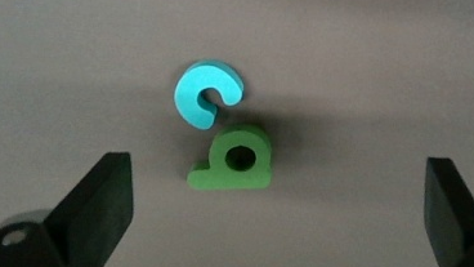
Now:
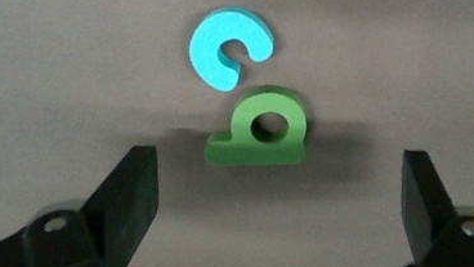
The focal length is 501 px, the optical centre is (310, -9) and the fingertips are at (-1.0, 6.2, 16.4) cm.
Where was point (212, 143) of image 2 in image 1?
[193, 171]
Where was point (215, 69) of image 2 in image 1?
[195, 111]
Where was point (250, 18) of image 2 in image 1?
[224, 71]
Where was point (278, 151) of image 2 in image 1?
[248, 177]
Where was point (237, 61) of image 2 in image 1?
[214, 103]
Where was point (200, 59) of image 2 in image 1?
[182, 103]
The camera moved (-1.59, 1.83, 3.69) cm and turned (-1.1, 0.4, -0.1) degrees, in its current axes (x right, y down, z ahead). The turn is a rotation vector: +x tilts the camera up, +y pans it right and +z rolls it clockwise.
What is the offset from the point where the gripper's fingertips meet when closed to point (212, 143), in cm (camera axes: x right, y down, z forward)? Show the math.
In image 1: (193, 171)
Lens distortion: small
Without the rotation = (193, 171) rotated by (1.1, -0.4, 0.1) degrees = (190, 160)
Disparity in x = 190 - 212 = -22 px
Pixels from centre = 190 - 310 = -120 px
Depth = (focal length * move right - pixels from centre * move ahead) / disparity = (501 * (-1.59) - (-120) * 3.69) / (-22) = (-796.59 - (-442.8)) / (-22) = -353.79 / (-22) = 16.1 cm
Right of the camera = (x - centre x) * depth / focal length = (212 - 310) * 16.1 / 501 = -3.1 cm
Down from the camera = (y - centre y) * depth / focal length = (143 - (-9)) * 16.1 / 501 = 4.9 cm
From the fingertips = (right, down, depth) - fingertips = (-3.1, 4.9, 16.1) - (-1.0, 6.2, 16.4) = (-2.1, -1.3, -0.3) cm
Between the fingers? maybe
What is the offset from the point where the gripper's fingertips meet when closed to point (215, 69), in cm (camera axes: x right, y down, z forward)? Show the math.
In image 1: (195, 111)
Lens distortion: small
Without the rotation = (195, 111) rotated by (1.1, -0.4, 0.1) degrees = (192, 101)
Disparity in y = 101 - 69 = 32 px
Pixels from centre = 101 - (-9) = 110 px
Depth = (focal length * move down - pixels from centre * move ahead) / disparity = (501 * 1.83 - 110 * 3.69) / 32 = (916.83 - 405.9) / 32 = 510.93 / 32 = 16.0 cm
Right of the camera = (x - centre x) * depth / focal length = (215 - 310) * 16.0 / 501 = -3.0 cm
Down from the camera = (y - centre y) * depth / focal length = (69 - (-9)) * 16.0 / 501 = 2.5 cm
From the fingertips = (right, down, depth) - fingertips = (-3.0, 2.5, 16.0) - (-1.0, 6.2, 16.4) = (-2.0, -3.7, -0.4) cm
Between the fingers? no
